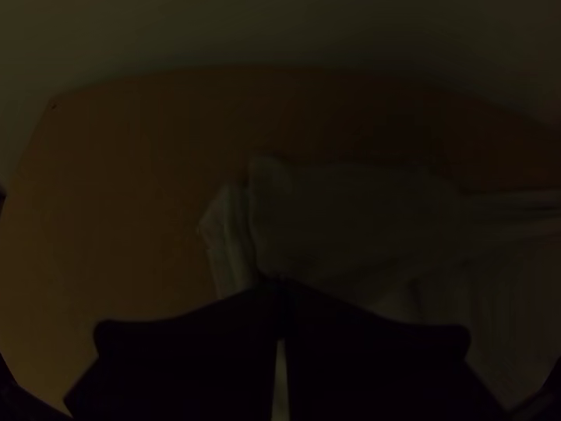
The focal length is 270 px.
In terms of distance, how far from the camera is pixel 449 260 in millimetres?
210

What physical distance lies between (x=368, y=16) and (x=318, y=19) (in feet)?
0.232

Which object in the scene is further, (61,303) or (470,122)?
(470,122)

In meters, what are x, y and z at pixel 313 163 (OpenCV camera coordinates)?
(0.031, -0.044, 0.247)

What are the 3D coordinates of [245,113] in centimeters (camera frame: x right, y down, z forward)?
(-3.7, -10.3, 27.1)

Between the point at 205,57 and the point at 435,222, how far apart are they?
34.3 centimetres

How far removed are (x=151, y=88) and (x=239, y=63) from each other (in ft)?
0.392

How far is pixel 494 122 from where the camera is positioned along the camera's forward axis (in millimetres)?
334

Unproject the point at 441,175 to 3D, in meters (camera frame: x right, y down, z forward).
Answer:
(0.178, -0.039, 0.259)

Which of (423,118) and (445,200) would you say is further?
(423,118)

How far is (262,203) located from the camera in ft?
0.613

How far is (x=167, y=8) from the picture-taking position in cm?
23.6

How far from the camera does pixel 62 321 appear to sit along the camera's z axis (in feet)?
0.519

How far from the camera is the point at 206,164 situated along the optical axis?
9.35 inches

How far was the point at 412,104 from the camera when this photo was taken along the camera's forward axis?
31.1 centimetres

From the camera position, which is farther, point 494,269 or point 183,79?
point 183,79

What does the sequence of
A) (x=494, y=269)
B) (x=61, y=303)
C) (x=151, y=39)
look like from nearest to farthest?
1. (x=61, y=303)
2. (x=494, y=269)
3. (x=151, y=39)

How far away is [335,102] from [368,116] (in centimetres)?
4.2

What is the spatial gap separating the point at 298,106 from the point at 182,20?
0.614 ft

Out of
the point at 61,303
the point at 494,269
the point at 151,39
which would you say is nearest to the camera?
the point at 61,303

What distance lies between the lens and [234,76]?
11.83 inches

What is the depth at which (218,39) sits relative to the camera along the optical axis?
11.57 inches

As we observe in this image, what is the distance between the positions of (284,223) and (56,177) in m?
0.256
